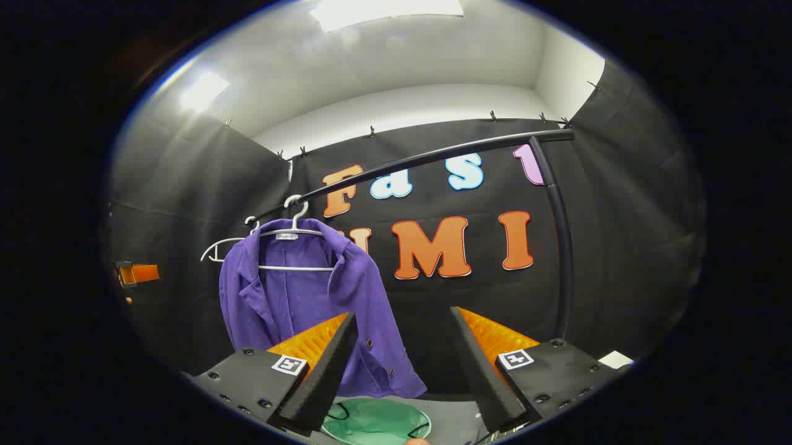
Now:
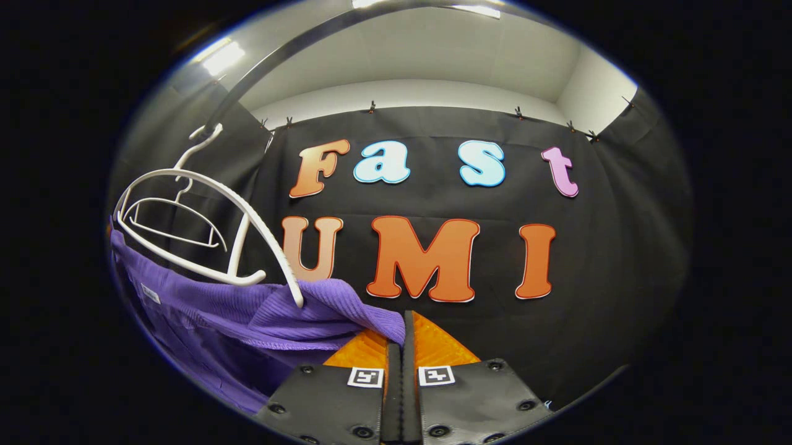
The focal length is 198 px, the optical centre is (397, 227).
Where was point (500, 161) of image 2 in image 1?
[478, 166]
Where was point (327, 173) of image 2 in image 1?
[350, 194]
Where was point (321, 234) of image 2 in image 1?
[356, 241]
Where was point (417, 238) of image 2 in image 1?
[424, 235]
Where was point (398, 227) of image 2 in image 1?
[410, 228]
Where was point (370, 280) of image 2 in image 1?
[397, 268]
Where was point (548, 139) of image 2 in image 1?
[519, 137]
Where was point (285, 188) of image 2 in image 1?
[318, 210]
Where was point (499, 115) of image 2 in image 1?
[476, 122]
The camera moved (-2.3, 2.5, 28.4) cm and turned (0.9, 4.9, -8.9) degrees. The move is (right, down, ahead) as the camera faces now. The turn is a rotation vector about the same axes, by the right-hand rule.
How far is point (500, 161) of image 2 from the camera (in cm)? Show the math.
Same point in image 1: (478, 166)
Lens distortion: too large to triangulate
Depth by eye ≈ 69.3 cm
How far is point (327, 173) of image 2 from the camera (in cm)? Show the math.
Same point in image 1: (350, 194)
Lens distortion: too large to triangulate
Depth by eye ≈ 83.5 cm
